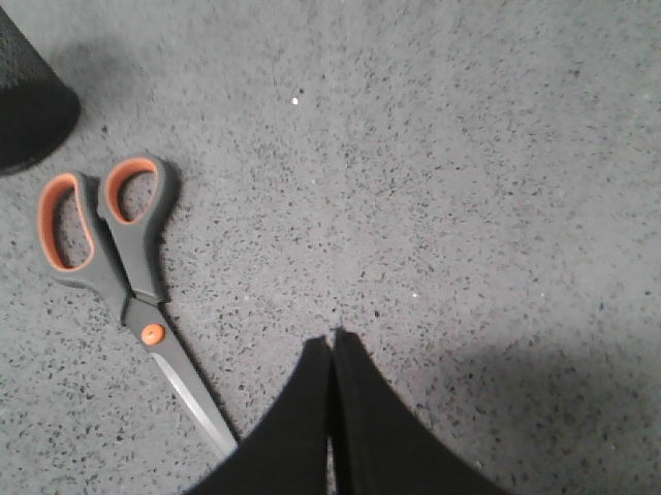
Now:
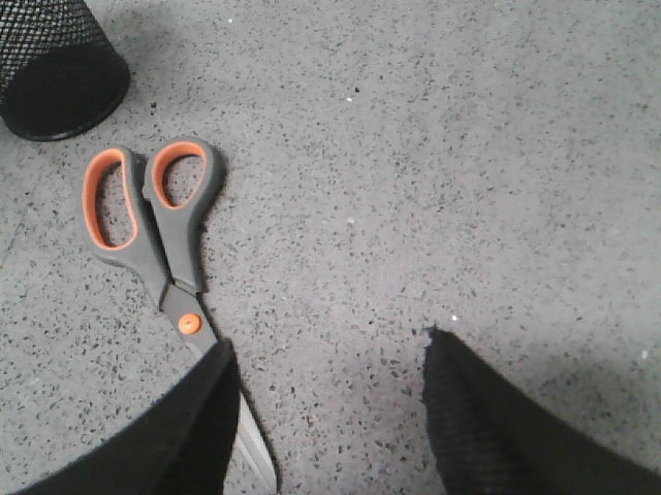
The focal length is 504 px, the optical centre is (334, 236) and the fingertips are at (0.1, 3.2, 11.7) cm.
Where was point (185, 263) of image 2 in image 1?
[144, 275]
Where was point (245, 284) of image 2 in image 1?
[206, 288]
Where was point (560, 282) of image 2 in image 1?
[512, 247]
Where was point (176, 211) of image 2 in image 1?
[131, 227]
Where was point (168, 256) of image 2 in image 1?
[127, 270]
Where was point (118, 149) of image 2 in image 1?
[70, 174]
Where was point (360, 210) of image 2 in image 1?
[315, 204]
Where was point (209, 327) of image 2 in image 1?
[173, 335]
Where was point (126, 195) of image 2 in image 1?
[81, 217]
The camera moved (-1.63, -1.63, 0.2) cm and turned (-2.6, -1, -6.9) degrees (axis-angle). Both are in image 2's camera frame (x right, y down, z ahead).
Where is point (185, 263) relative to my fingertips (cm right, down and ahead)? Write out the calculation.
Same point in image 1: (144, 275)
Lens distortion: small
With the camera's turn undone = (144, 275) rotated by (2.6, 1, 6.9) degrees = (152, 230)
Shift in x = 152 - 185 = -33 px
Pixels from centre = 152 - 334 = -182 px
Depth = (focal length * move right - pixels from centre * move ahead) / shift = (504 * (-1.63) - (-182) * 0.2) / (-33) = (-821.52 - (-36.4)) / (-33) = -785.12 / (-33) = 23.8 cm
Right of the camera = (x - centre x) * depth / focal length = (185 - 334) * 23.8 / 504 = -7.0 cm
Down from the camera = (y - centre y) * depth / focal length = (263 - 236) * 23.8 / 504 = 1.3 cm
From the fingertips = (right, down, depth) - fingertips = (-7.0, 1.3, 23.8) - (0.1, 3.2, 11.7) = (-7.1, -1.9, 12.1) cm
Is that point where the fingertips would close? no
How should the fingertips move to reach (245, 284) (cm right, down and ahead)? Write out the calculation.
Same point in image 1: (206, 288)
Lens distortion: small
With the camera's turn undone = (206, 288) rotated by (2.6, 1, 6.9) degrees = (212, 250)
Shift in y = 250 - 284 = -34 px
Pixels from centre = 250 - 236 = 14 px
Depth = (focal length * move down - pixels from centre * move ahead) / shift = (504 * (-1.63) - 14 * 0.2) / (-34) = (-821.52 - 2.8) / (-34) = -824.32 / (-34) = 24.2 cm
Right of the camera = (x - centre x) * depth / focal length = (245 - 334) * 24.2 / 504 = -4.3 cm
Down from the camera = (y - centre y) * depth / focal length = (284 - 236) * 24.2 / 504 = 2.3 cm
From the fingertips = (right, down, depth) - fingertips = (-4.3, 2.3, 24.2) - (0.1, 3.2, 11.7) = (-4.4, -0.9, 12.5) cm
Is that point where the fingertips would close? no
